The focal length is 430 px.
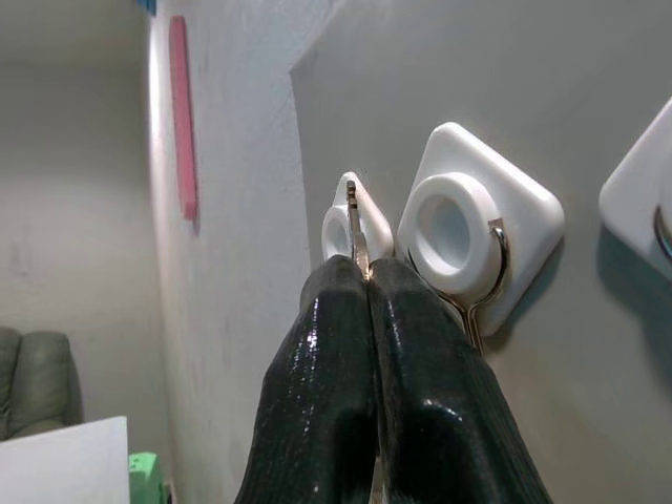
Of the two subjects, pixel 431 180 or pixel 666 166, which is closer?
pixel 666 166

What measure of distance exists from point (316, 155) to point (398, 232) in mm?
81

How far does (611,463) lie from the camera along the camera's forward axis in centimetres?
7.8

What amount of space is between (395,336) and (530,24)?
6.9cm

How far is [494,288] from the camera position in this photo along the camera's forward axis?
0.312 feet

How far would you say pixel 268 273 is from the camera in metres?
0.28

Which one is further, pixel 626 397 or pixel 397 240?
pixel 397 240

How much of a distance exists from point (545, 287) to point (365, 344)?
0.05 m

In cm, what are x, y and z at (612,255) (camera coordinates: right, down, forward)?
(5.0, 0.1, 7.6)

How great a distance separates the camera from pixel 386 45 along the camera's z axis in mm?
133

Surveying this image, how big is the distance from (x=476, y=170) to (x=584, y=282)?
0.112 feet

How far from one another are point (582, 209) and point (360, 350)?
50 mm

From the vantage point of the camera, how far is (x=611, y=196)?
0.07 m

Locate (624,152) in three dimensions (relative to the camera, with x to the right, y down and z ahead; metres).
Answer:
(0.049, -0.017, 0.072)

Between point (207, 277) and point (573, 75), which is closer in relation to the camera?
point (573, 75)

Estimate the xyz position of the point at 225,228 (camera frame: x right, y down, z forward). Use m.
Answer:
(-0.105, -0.020, 0.406)

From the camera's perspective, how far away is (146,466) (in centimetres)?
88.9

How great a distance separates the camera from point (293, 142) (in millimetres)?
224

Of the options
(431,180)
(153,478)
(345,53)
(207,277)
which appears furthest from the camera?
(153,478)

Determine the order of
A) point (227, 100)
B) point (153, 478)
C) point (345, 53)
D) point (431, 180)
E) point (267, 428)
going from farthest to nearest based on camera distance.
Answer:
1. point (153, 478)
2. point (227, 100)
3. point (345, 53)
4. point (431, 180)
5. point (267, 428)

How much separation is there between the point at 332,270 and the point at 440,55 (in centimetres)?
6.5

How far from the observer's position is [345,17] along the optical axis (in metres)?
0.16

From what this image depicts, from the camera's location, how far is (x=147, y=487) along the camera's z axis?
2.811ft
